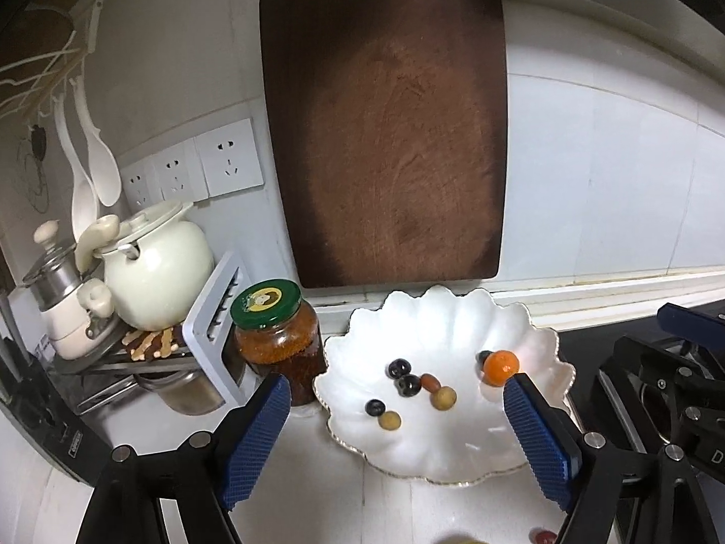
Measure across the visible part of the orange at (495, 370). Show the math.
True span ≈ 4.9 cm
Opposite edges: (484, 382), (513, 353)
Span in the image = √((513 − 484)² + (382 − 353)²) = 41 px
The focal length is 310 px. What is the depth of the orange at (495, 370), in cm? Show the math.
Distance = focal length × true span ÷ span in the image = 310 × 4.9 ÷ 41 = 37.0 cm
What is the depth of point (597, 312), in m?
0.464
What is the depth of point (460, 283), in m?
0.451
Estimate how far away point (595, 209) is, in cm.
38.6
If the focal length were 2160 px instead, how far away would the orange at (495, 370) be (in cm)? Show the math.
Distance = focal length × true span ÷ span in the image = 2160 × 4.9 ÷ 41 = 258.1 cm
